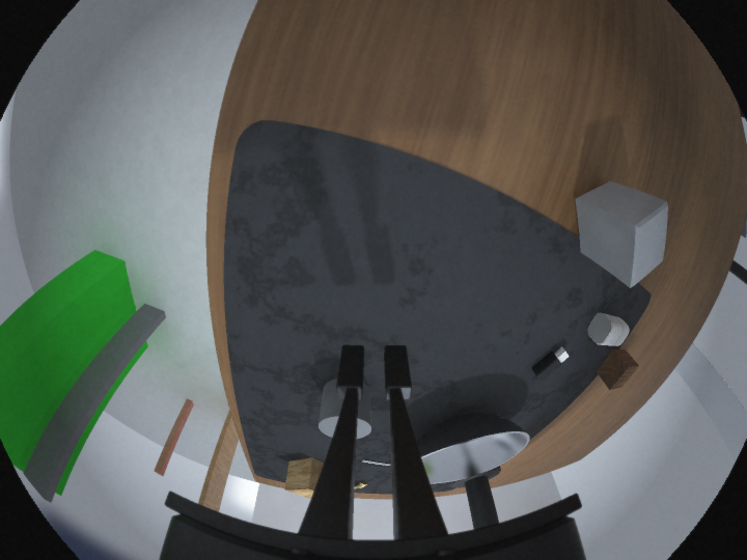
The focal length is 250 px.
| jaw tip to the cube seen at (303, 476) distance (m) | 0.252 |
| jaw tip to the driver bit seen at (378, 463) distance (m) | 0.240 |
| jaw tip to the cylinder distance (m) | 0.065 |
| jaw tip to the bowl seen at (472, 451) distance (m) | 0.230 |
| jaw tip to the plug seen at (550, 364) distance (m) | 0.159 |
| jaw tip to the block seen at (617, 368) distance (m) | 0.286 |
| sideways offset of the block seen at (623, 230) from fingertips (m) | right: 0.125 |
